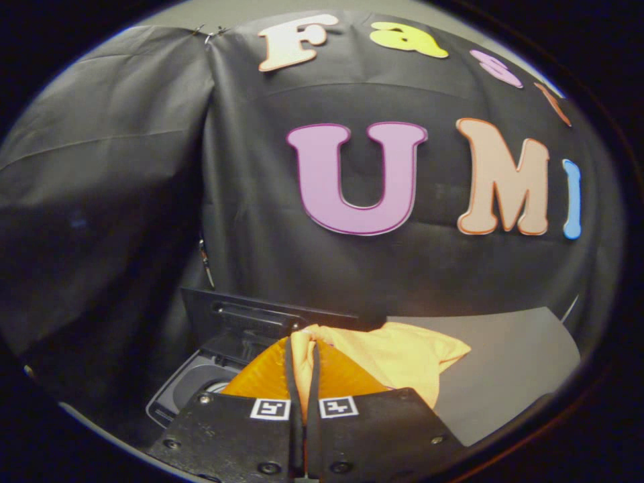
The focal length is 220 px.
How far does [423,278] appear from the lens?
19.18 inches

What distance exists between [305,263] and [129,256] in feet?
1.383

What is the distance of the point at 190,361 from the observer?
0.376 m

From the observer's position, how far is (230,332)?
37.1cm

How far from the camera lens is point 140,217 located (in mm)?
335

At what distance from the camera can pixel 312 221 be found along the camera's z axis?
52.2 cm

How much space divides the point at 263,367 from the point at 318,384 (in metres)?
0.031

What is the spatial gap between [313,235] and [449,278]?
35.9 centimetres

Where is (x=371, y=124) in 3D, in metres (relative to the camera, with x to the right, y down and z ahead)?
(0.111, -0.287, 0.400)

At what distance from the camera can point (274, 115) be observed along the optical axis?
443mm

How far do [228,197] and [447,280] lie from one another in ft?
1.952

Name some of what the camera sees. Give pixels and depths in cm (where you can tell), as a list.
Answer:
- orange cloth (401, 359)
- open washing machine (193, 386): 33.5 cm

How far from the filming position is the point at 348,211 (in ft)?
1.601

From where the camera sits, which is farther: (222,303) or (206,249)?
(206,249)

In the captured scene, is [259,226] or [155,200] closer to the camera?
[155,200]

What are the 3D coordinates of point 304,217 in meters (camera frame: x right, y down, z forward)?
(-0.040, -0.066, 0.523)

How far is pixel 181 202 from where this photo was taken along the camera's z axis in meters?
0.444

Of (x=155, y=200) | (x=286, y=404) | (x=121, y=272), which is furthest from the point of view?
(x=155, y=200)
